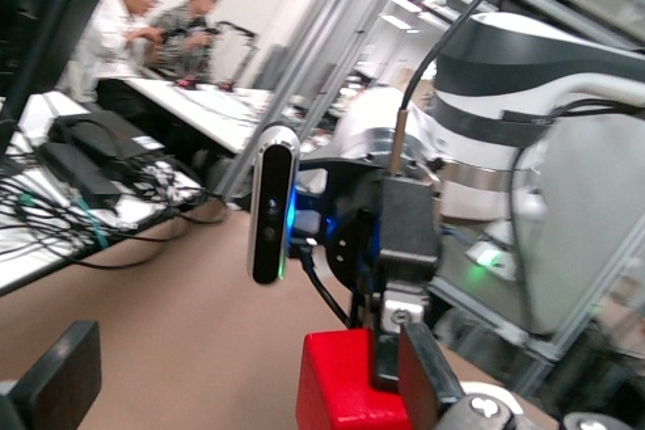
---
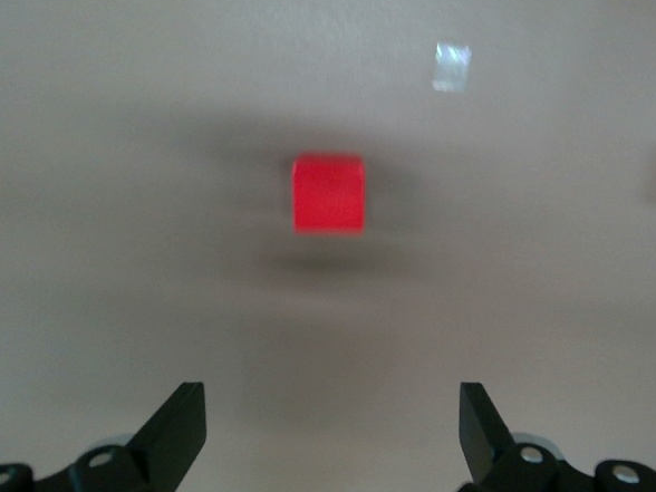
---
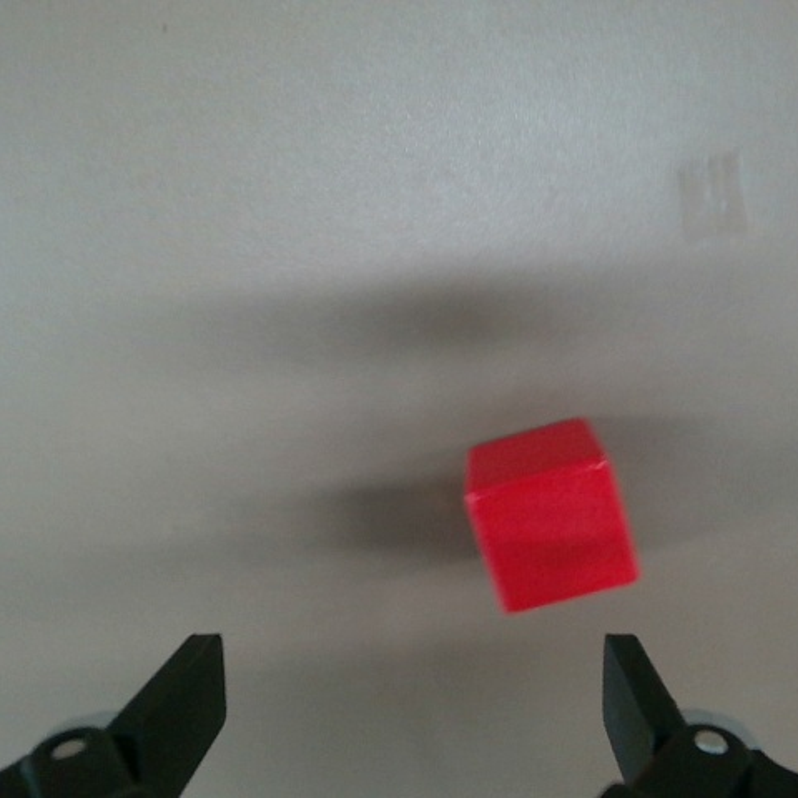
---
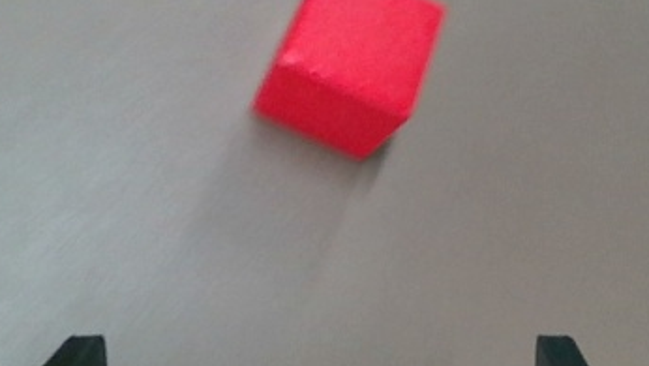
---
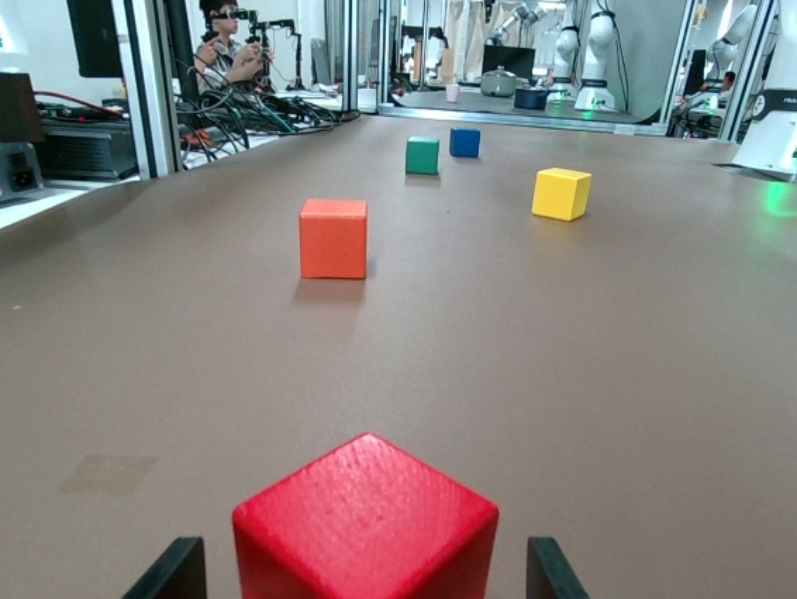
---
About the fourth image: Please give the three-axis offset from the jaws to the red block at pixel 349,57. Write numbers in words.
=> Right zero centimetres / up six centimetres / forward nine centimetres.
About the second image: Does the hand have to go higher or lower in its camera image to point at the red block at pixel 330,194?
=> Up.
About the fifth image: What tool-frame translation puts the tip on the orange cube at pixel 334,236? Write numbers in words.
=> Left four centimetres / up twelve centimetres / forward twenty-five centimetres.
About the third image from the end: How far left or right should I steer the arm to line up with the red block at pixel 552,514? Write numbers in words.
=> Right four centimetres.
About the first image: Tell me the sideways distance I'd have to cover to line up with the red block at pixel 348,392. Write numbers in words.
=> Right four centimetres.
